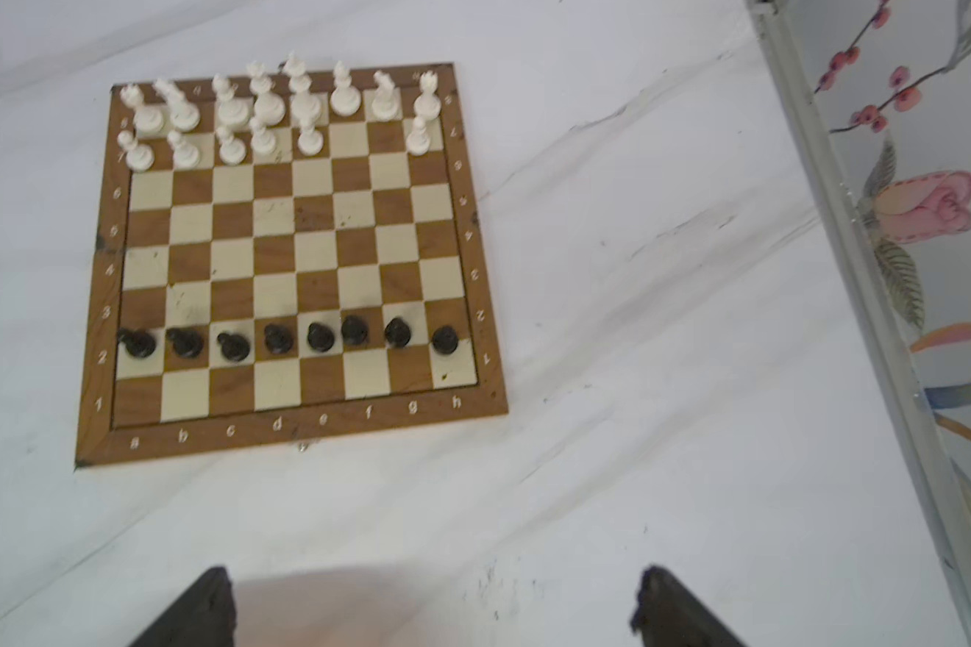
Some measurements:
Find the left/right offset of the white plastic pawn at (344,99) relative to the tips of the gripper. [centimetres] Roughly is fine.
Left 5 centimetres.
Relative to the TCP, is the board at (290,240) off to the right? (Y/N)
N.
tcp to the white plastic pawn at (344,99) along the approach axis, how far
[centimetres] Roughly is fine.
30 centimetres.
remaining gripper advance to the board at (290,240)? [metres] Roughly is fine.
0.24 metres.
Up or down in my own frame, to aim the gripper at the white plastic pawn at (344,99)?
Up.
